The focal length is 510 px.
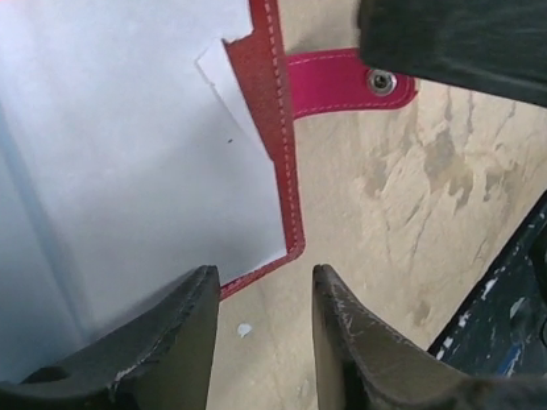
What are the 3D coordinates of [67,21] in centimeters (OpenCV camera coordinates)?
(-4.3, -3.9, 10.8)

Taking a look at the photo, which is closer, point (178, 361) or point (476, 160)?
point (178, 361)

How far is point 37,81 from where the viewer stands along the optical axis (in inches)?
4.29

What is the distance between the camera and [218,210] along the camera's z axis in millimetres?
145

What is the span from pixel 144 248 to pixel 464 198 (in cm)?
17.8

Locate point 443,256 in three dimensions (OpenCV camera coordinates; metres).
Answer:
(0.084, 0.025, 0.252)

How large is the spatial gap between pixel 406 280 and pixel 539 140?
13.8cm

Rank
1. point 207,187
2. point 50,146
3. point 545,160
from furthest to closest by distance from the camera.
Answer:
point 545,160 → point 207,187 → point 50,146

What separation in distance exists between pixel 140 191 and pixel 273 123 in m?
0.04

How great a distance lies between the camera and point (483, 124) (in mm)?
254

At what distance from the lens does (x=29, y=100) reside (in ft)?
0.36

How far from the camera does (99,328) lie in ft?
0.43

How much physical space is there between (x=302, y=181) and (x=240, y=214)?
0.04m

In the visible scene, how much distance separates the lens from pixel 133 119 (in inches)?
4.85

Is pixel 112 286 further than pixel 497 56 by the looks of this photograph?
Yes

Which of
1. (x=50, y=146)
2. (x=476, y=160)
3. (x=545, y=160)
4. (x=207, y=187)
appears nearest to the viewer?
(x=50, y=146)

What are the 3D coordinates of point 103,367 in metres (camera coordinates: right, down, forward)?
(-0.025, 0.024, 0.078)

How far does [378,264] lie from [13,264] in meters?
0.15

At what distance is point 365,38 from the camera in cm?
7.7

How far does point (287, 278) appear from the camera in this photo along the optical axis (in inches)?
7.36

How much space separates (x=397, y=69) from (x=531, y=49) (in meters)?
0.02

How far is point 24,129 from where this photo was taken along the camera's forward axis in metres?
0.11
